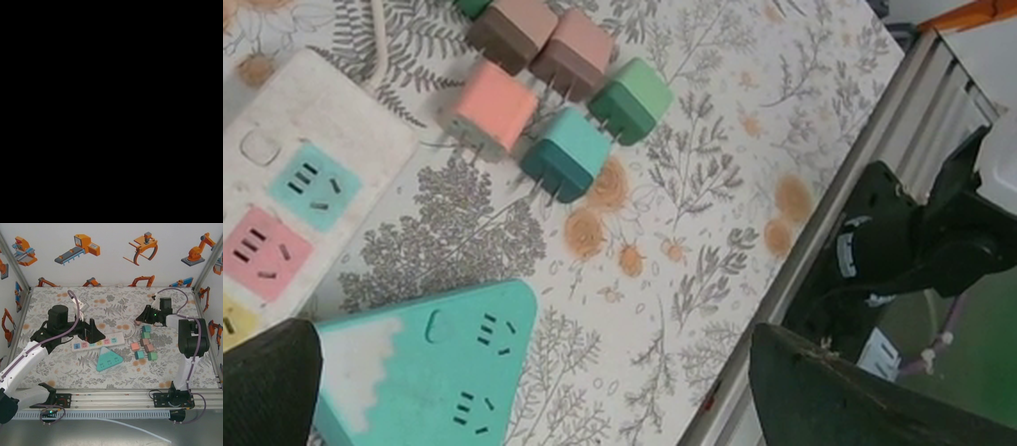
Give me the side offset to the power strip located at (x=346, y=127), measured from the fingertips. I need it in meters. 0.095 m to the left.
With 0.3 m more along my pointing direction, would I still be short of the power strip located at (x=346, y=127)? Nope.
